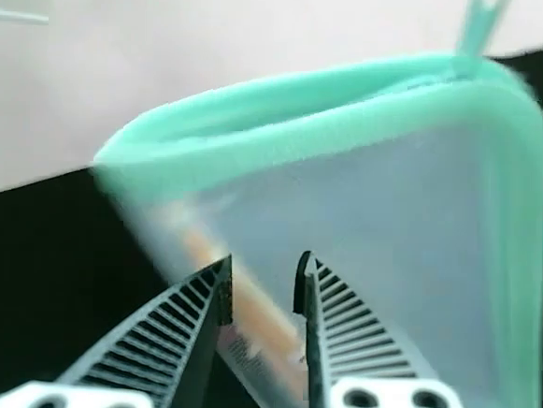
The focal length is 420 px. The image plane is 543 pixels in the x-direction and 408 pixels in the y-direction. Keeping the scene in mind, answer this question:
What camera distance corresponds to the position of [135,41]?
0.396 metres

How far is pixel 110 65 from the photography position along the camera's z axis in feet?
1.292

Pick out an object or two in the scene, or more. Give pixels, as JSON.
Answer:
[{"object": "orange pencil", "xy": [254, 308]}]

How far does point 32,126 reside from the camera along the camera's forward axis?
0.392 meters

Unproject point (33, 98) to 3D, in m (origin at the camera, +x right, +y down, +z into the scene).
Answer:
(-0.218, -0.096, 0.390)

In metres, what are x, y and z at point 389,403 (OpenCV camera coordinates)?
(0.022, 0.036, 0.077)

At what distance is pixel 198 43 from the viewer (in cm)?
40.3

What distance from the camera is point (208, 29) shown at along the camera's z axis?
406 millimetres

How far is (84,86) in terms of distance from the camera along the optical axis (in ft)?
1.287

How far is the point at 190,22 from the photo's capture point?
40.4 centimetres

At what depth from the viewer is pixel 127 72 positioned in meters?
0.395
